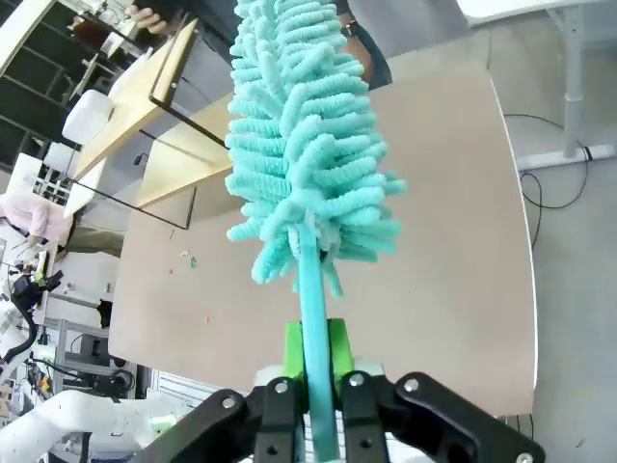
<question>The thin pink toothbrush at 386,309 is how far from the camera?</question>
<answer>I don't see any thin pink toothbrush in this image.</answer>
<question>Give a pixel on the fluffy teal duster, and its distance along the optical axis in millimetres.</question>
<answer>304,126, 143 millimetres</answer>
